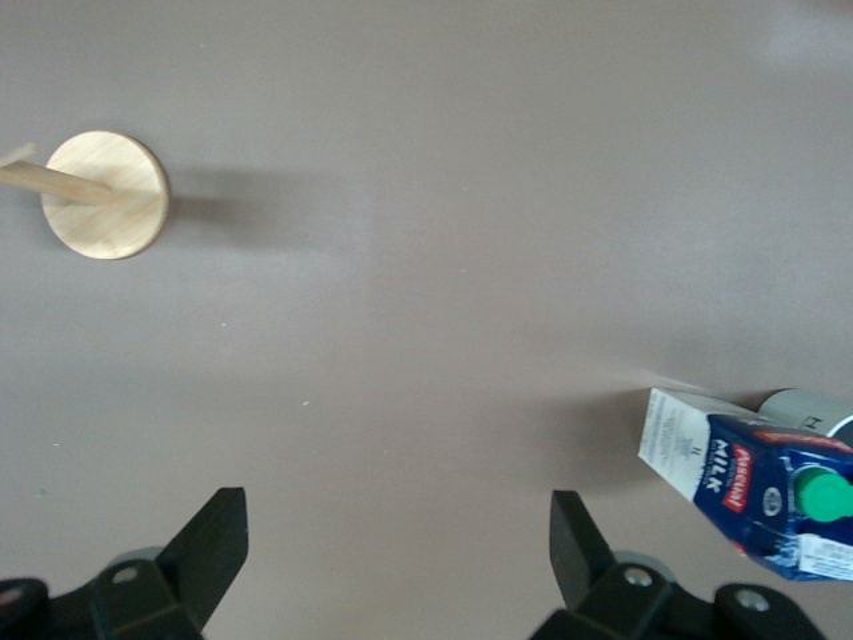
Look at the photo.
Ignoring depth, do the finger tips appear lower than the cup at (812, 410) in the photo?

yes

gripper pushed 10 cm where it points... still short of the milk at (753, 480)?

yes

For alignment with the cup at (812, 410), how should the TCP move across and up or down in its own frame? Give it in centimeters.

33.7 cm right, 3.4 cm down

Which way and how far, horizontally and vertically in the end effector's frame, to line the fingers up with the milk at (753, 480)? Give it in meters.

0.226 m right, 0.057 m down

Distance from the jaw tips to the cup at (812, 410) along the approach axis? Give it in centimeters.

27.3 cm

